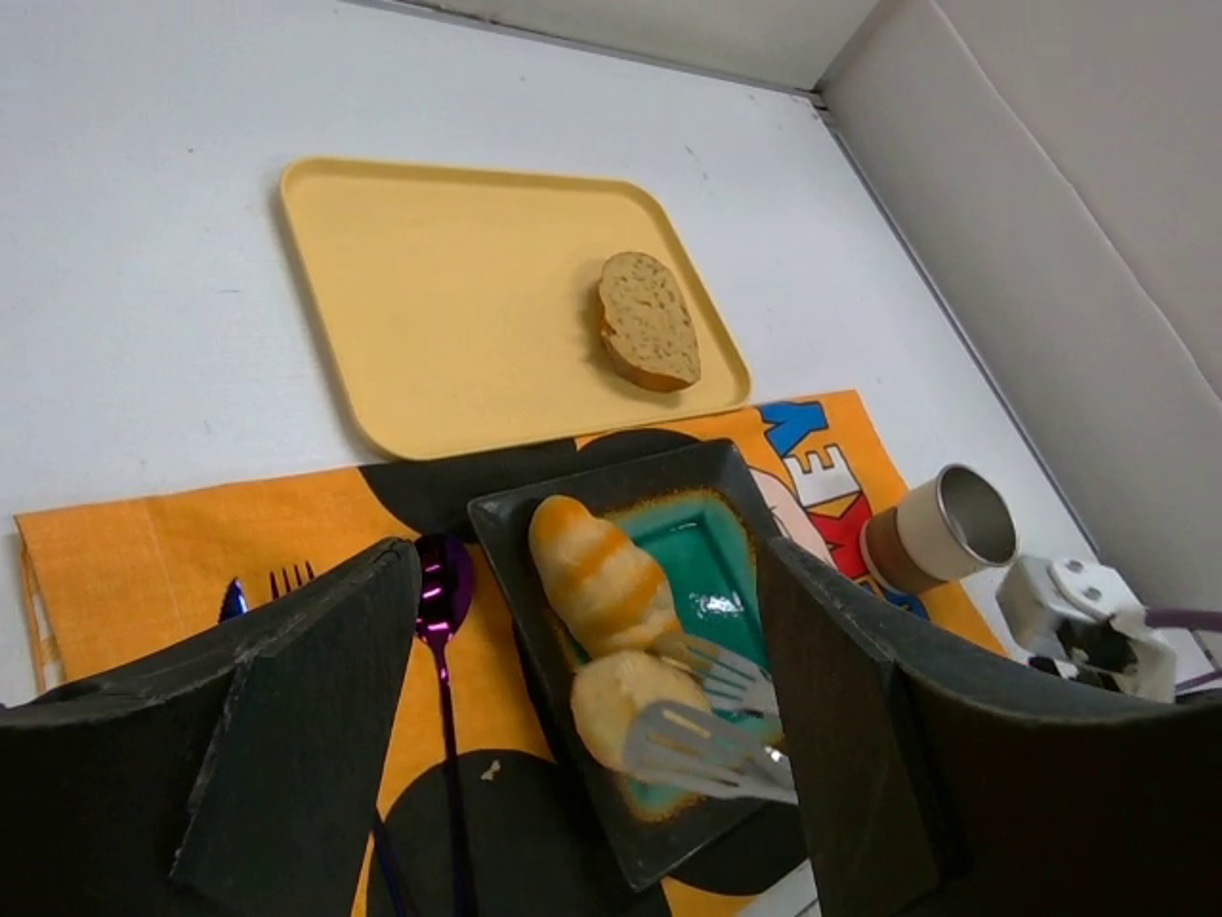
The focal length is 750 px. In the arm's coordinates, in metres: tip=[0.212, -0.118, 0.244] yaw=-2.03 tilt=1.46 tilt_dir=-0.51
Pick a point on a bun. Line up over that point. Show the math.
Bun: pixel (615, 694)
Where the gripper would land: (352, 757)
Gap right in the image ≈ 0.107 m
Gap up in the image ≈ 0.030 m
Image right, in the arm's axes = (cos(yaw), sin(yaw)) = (cos(-2.03), sin(-2.03)) = (-0.443, -0.896)
Image up, in the arm's axes = (-sin(yaw), cos(yaw)) = (0.896, -0.443)
Move = gap right × image right + gap up × image up = 0.107 × (-0.443, -0.896) + 0.030 × (0.896, -0.443) = (-0.021, -0.109) m
New position = tip + move = (0.212, -0.118) + (-0.021, -0.109) = (0.191, -0.227) m
Length of the move = √((-0.021)² + (-0.109)²) = 0.111 m
Lined up to begin with (within 0.02 m)? 0.111 ≥ 0.02, so no
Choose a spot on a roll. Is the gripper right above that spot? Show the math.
Roll: pixel (592, 564)
Where the gripper would land: (352, 757)
Gap right in the image ≈ 0.095 m
Gap up in the image ≈ 0.096 m
Image right, in the arm's axes = (cos(yaw), sin(yaw)) = (cos(-2.03), sin(-2.03)) = (-0.443, -0.896)
Image up, in the arm's axes = (-sin(yaw), cos(yaw)) = (0.896, -0.443)
Move = gap right × image right + gap up × image up = 0.095 × (-0.443, -0.896) + 0.096 × (0.896, -0.443) = (0.044, -0.128) m
New position = tip + move = (0.212, -0.118) + (0.044, -0.128) = (0.256, -0.246) m
Length of the move = √(0.044² + (-0.128)²) = 0.135 m
Lined up (within 0.02 m)? 0.135 ≥ 0.02, so no
